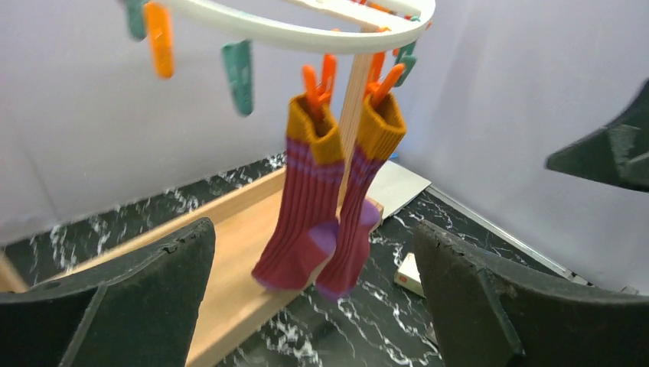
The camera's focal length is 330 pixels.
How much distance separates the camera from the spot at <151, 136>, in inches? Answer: 26
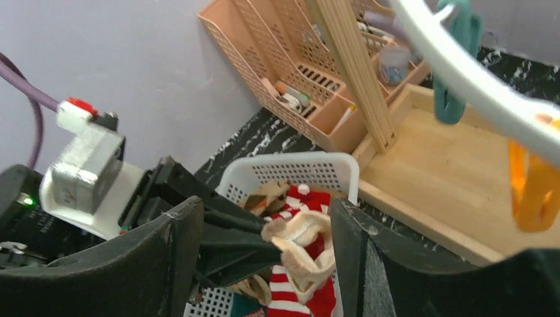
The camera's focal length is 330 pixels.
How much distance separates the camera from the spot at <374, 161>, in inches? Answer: 25
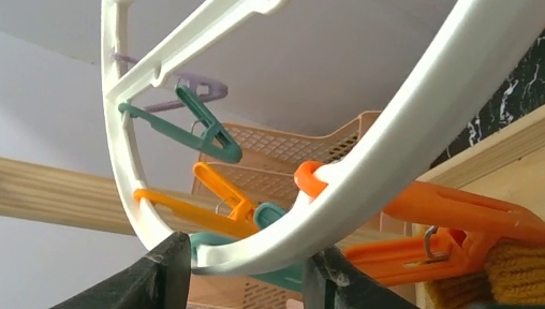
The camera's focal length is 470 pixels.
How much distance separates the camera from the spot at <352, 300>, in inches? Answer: 3
